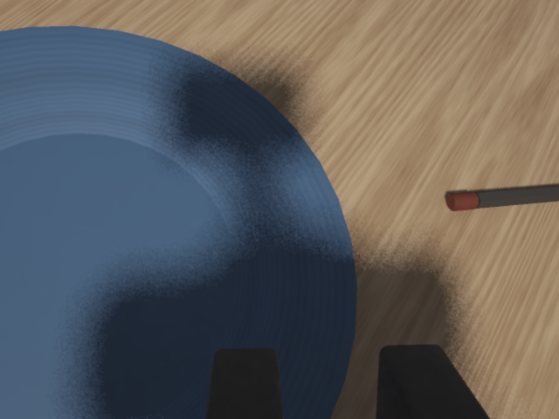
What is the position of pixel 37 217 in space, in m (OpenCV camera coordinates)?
(-0.083, 0.003, 0.171)

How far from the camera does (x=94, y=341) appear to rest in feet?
0.522

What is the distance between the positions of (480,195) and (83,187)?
15.8 cm

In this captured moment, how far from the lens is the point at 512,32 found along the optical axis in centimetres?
27.6

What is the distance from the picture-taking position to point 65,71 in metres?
0.187

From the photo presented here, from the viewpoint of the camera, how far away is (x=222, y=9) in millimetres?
234

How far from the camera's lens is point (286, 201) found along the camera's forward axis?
187 mm

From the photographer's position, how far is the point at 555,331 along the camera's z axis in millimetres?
206

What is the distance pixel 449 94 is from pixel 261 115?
0.336 ft

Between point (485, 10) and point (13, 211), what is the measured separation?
25.3cm

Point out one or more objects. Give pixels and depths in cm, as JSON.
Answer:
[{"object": "plate", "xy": [103, 233], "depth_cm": 17.4}, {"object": "pencil", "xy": [536, 195], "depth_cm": 22.3}]

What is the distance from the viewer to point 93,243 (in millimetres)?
172

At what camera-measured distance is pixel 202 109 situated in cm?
19.5

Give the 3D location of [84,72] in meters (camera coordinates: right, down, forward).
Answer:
(-0.074, -0.052, 0.189)

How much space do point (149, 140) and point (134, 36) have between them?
42mm
